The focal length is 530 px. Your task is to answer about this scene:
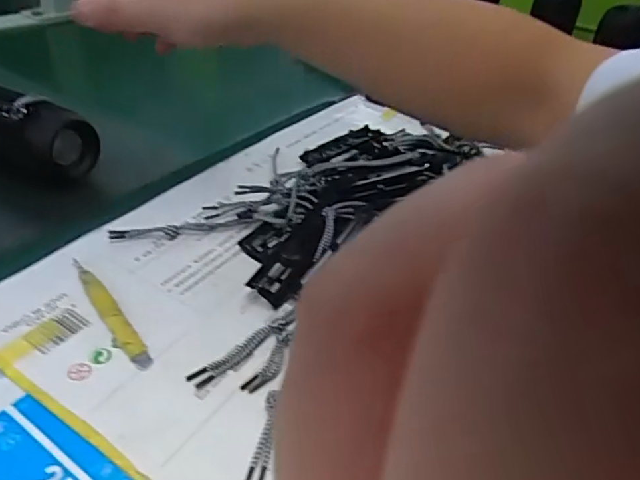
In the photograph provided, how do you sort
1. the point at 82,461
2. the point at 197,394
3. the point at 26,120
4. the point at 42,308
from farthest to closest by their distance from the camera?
the point at 26,120
the point at 42,308
the point at 197,394
the point at 82,461

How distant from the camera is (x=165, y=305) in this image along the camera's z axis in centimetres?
37.4

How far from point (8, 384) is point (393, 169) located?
1.095ft

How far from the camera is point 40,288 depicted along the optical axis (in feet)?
1.206

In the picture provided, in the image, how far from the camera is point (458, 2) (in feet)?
1.112

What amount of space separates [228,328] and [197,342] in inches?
0.95

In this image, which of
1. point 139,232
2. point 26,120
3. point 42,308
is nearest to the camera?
point 42,308

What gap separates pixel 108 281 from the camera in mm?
383

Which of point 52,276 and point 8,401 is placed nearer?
point 8,401

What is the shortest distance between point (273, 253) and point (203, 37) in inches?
6.44

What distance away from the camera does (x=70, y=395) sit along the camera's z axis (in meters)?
0.311

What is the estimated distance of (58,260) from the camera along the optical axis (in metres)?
0.384

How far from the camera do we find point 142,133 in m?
0.712

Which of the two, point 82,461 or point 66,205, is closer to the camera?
point 82,461

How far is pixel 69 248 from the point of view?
39.6cm

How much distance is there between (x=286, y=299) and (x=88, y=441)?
0.155m

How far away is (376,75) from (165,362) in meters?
0.261

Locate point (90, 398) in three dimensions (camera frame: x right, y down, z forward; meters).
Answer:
(-0.134, 0.092, 0.310)

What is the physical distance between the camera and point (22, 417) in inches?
11.69

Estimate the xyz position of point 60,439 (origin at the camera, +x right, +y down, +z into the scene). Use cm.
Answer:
(-14.1, 10.8, 29.0)

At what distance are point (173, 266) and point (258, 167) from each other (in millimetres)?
164

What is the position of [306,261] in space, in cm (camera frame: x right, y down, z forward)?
(-1.0, 1.6, 39.9)

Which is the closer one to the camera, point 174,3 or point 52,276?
point 174,3
